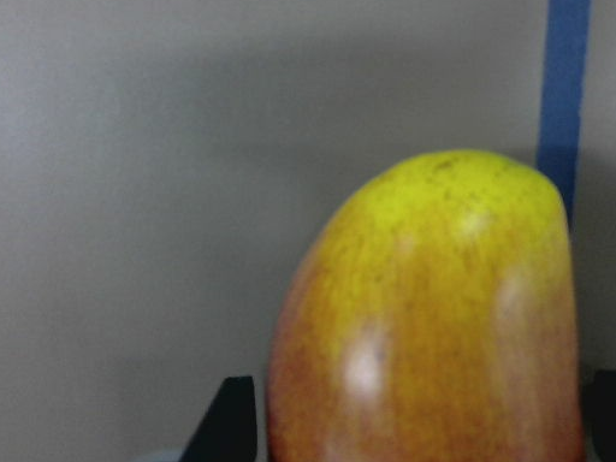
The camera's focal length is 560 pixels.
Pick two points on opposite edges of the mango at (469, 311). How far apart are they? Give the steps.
True size ≈ 6.5 cm
Edges: (283, 311), (575, 311)
Apparent size = 575 − 283 = 292 px
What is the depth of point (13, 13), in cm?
14.4
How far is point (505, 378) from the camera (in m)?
0.107
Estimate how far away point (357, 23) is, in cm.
13.9
